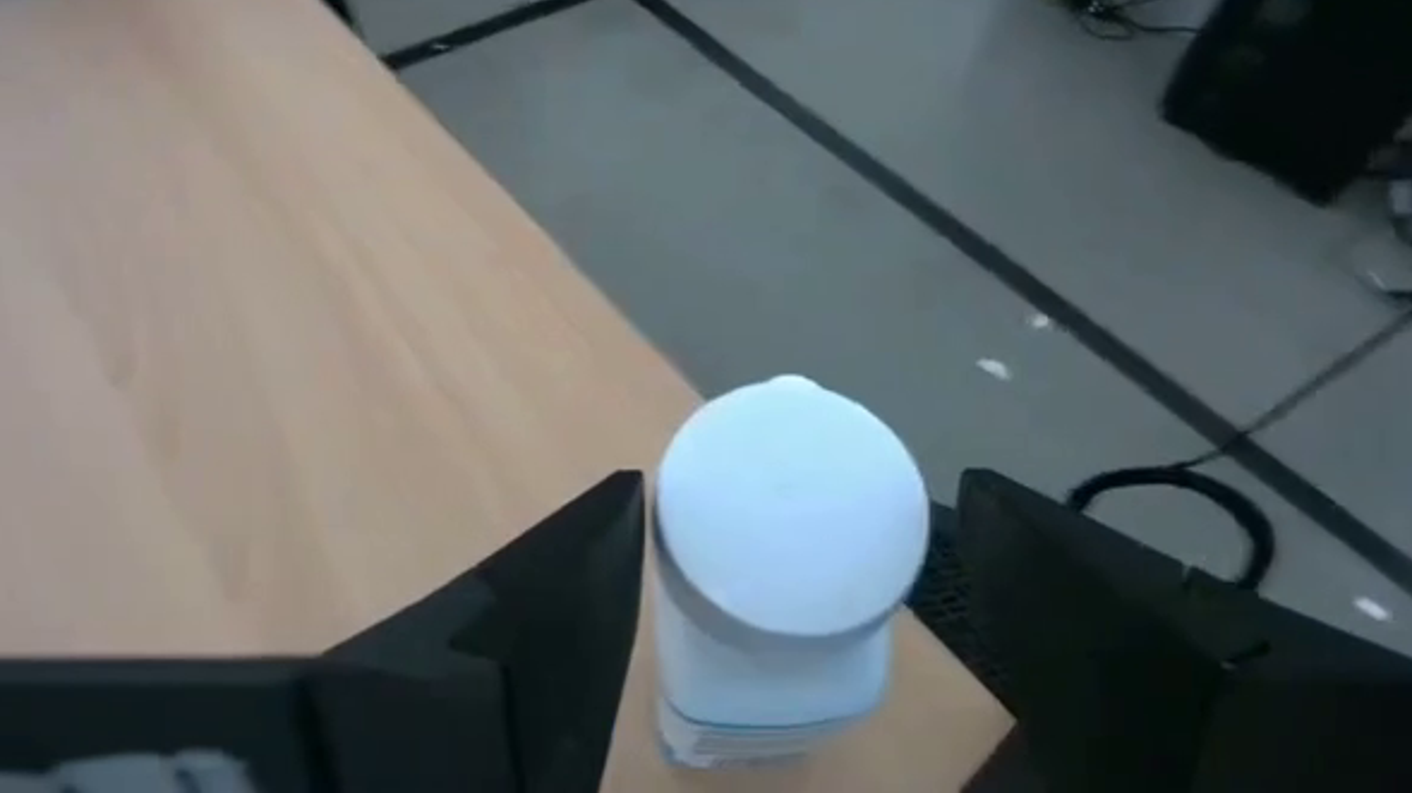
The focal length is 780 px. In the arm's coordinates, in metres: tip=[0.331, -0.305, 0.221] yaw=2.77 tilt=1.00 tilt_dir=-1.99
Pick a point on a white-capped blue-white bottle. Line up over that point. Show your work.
White-capped blue-white bottle: at (789, 559)
Spot straight below the gripper: (799, 499)
Error right in the image ~ -0.002 m
Error up in the image ~ -0.009 m
Image right, in the arm's axes = (cos(yaw), sin(yaw)) = (cos(2.77), sin(2.77)) = (-0.932, 0.363)
Image up, in the arm's axes = (-sin(yaw), cos(yaw)) = (-0.363, -0.932)
Move = error right * image right + error up * image up = -0.002 * (-0.932, 0.363) + (-0.009) * (-0.363, -0.932) = (0.005, 0.008) m
Goal = tip + move = (0.331, -0.305) + (0.005, 0.008) = (0.336, -0.297) m
Length of the move = sqrt(0.005**2 + 0.008**2) = 0.009 m
Lined up before the move (within 0.02 m)? 0.009 < 0.02, so yes
